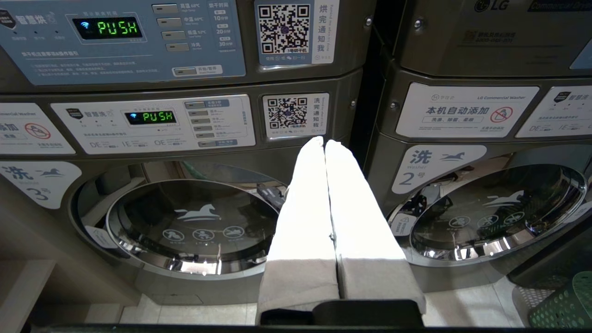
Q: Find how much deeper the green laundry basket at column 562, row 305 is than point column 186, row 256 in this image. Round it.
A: It's 5 inches farther away.
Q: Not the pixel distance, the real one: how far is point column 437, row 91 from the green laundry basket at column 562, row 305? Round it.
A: Approximately 39 inches.
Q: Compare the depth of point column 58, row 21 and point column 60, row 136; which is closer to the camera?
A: Point column 58, row 21 is nearer the lens.
